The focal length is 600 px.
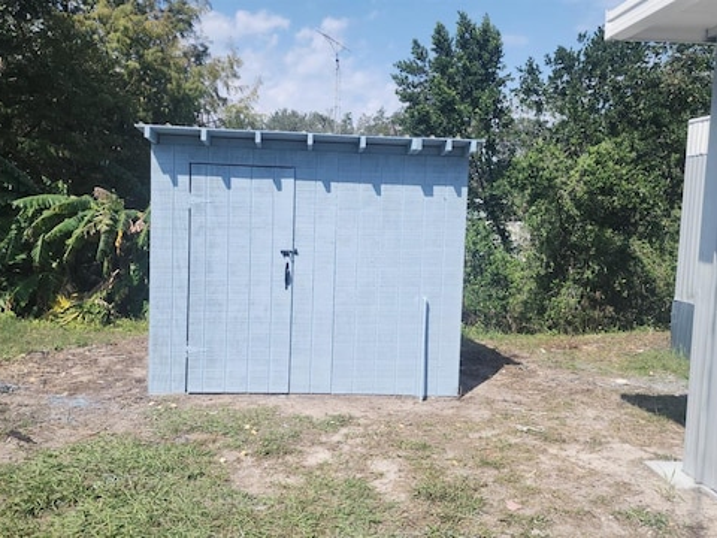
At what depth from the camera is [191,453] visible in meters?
4.26

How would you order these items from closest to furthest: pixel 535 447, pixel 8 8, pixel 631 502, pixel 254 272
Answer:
pixel 631 502
pixel 535 447
pixel 254 272
pixel 8 8

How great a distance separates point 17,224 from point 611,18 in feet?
30.4

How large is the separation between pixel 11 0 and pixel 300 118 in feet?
131

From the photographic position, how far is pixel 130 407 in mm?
5303

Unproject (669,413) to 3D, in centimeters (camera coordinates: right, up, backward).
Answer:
(296, -137, -583)

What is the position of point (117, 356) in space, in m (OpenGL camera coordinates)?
(-2.98, -1.08, -7.30)

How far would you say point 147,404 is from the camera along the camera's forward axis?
539 cm

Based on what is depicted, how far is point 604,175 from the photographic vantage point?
10.6m

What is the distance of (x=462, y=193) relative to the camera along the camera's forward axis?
576cm

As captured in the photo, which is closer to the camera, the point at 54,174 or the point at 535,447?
the point at 535,447

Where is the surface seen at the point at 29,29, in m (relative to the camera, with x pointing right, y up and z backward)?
(-7.08, 5.15, -12.66)

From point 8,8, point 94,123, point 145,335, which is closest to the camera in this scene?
point 145,335

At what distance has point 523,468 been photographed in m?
4.29

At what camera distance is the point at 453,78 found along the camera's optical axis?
696 inches

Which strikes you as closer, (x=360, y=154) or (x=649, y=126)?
(x=360, y=154)

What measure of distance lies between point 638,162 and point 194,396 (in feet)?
37.2

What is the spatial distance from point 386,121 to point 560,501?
3279 centimetres

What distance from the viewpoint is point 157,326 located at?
5.48 m

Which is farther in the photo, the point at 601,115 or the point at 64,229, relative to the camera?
the point at 601,115

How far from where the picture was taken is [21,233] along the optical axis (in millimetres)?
9717

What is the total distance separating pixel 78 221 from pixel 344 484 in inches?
295

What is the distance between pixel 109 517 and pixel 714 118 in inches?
175
